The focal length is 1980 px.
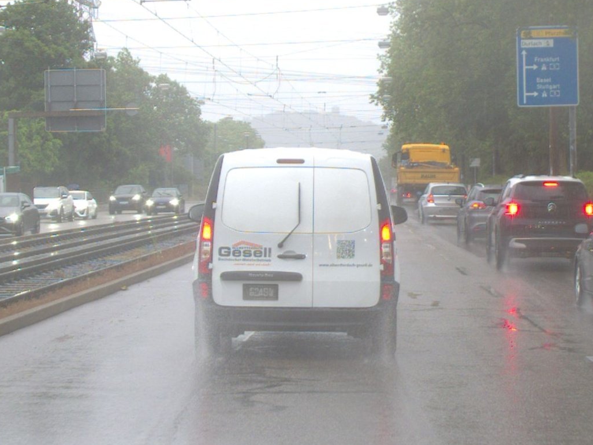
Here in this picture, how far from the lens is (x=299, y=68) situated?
15.9 meters

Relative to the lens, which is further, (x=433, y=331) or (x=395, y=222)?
(x=433, y=331)

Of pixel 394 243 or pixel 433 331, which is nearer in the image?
pixel 394 243

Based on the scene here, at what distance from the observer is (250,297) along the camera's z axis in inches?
626

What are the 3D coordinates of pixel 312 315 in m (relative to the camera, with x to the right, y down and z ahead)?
(0.13, 0.74, 15.91)

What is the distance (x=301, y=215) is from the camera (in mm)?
15922

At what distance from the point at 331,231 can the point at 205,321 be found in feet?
4.05

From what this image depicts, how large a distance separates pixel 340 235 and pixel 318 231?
0.61ft

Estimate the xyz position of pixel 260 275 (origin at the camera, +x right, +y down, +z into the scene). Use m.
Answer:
(-0.29, 0.42, 15.95)

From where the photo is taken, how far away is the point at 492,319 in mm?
22172

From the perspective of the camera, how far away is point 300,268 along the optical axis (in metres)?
15.9

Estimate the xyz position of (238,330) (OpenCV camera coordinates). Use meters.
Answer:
(-0.47, 0.86, 15.89)

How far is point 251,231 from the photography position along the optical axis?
15919mm

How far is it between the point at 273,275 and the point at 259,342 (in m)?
0.57

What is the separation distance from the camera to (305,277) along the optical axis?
15.9m

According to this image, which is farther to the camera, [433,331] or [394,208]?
[433,331]

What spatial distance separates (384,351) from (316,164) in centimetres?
159

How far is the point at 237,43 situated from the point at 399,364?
2868 millimetres

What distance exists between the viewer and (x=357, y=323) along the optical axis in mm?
15882

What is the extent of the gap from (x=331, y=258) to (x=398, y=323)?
74 centimetres

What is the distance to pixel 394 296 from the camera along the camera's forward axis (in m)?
16.0
